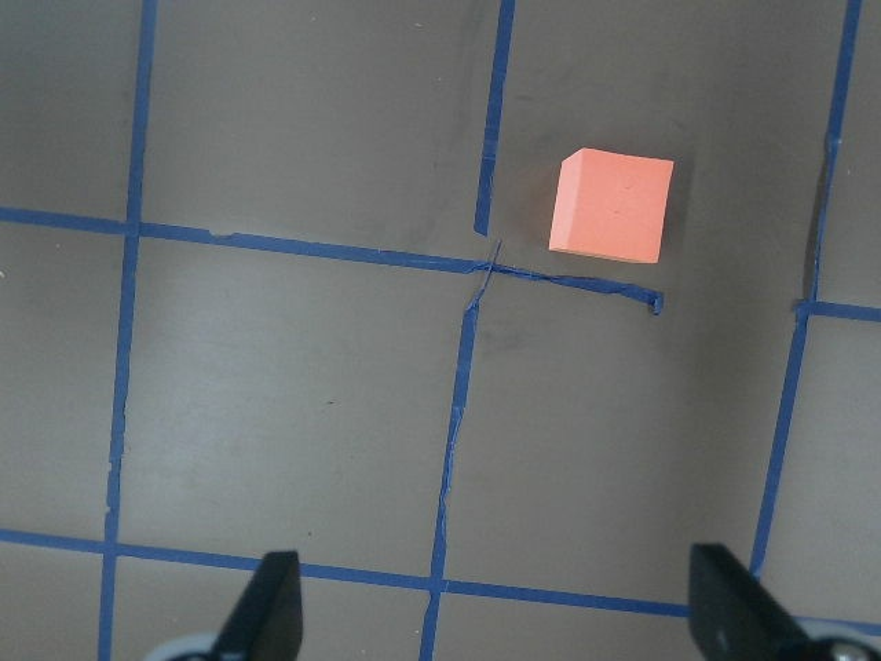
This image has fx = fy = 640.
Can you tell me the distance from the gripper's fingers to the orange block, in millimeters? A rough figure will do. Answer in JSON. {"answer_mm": 284}
